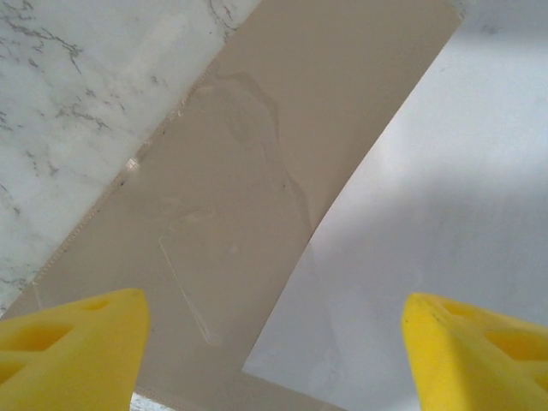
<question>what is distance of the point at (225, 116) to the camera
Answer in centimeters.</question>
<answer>Its depth is about 17.9cm.</answer>
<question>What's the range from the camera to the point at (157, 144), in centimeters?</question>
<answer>16.8cm, roughly.</answer>
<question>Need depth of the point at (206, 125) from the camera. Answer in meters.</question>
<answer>About 0.176m from the camera.</answer>
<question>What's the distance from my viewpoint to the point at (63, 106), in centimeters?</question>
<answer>Roughly 15.2cm from the viewpoint.</answer>
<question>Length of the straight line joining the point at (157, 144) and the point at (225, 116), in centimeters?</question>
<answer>Estimated: 3.8cm.</answer>
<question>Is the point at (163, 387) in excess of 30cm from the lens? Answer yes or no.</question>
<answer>no</answer>
